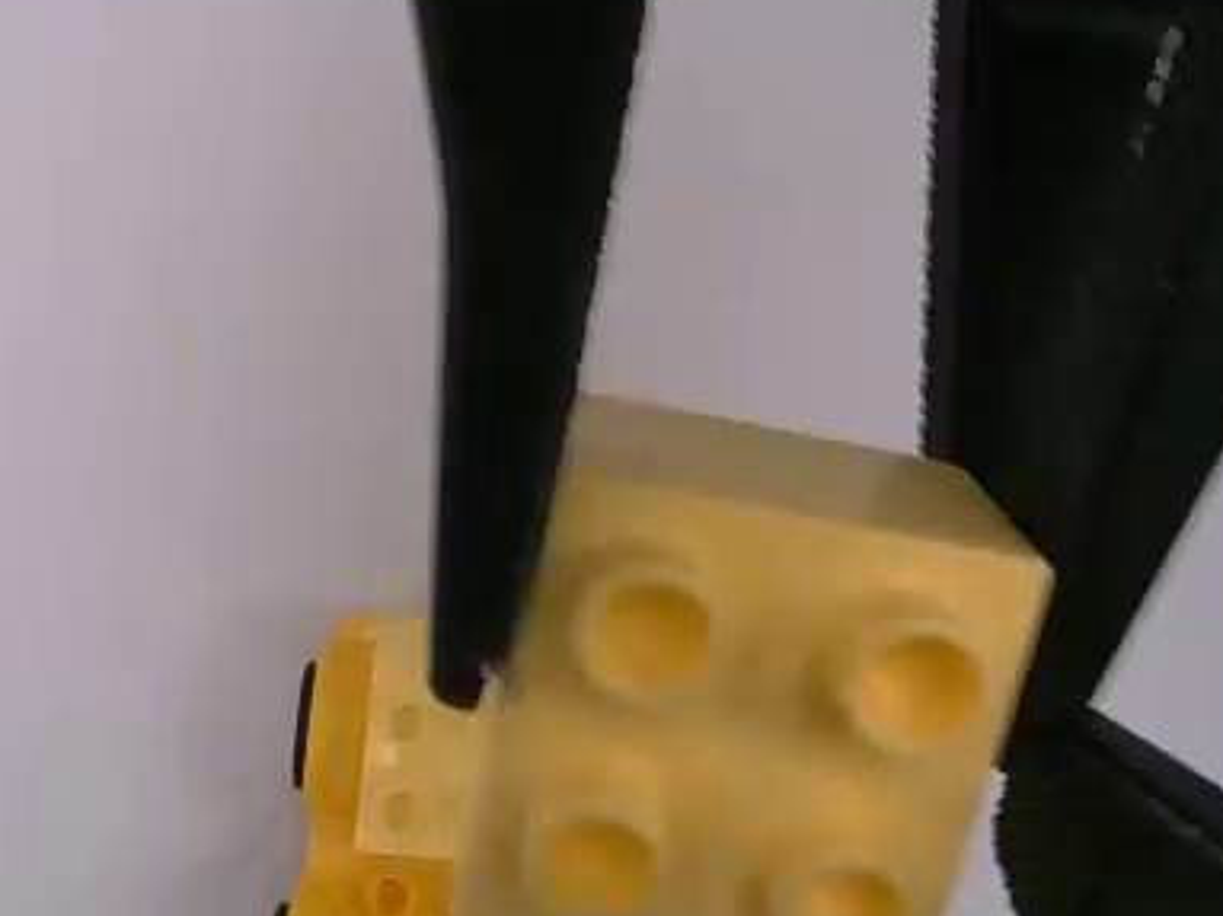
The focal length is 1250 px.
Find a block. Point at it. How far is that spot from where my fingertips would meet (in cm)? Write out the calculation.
Where the fingertips would meet: at (487, 777), depth ≈ 9.5 cm
Block: at (755, 694), depth ≈ 7.5 cm
Ahead = object depth − fingertip depth = 7.5 − 9.5 = -2.0 cm
Right of the fingertips ≈ 1.6 cm
Down from the fingertips ≈ -1.2 cm
Distance = √(ahead² + right² + down²) = √((-2.0)² + 1.6² + (-1.2)²) = 2.8 cm
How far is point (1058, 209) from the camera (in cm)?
9.5
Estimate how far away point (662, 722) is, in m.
0.077
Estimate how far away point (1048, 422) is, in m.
0.078
